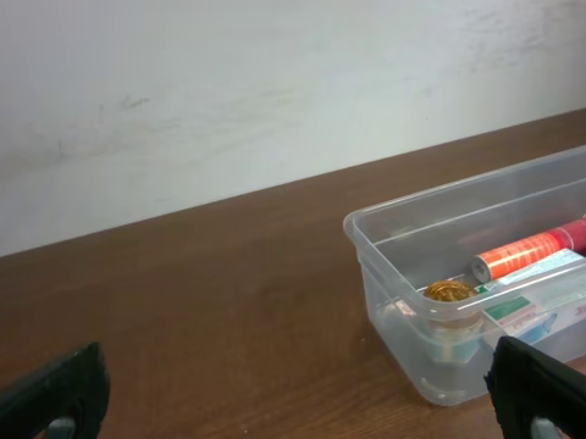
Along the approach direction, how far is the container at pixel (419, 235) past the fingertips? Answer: 244 millimeters or so.
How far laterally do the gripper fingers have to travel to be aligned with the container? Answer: Roughly 105 millimeters right.
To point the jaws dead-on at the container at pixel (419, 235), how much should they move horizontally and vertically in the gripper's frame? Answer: Move the gripper 105 millimeters right and 97 millimeters down.
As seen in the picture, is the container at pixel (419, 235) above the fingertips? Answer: Yes.
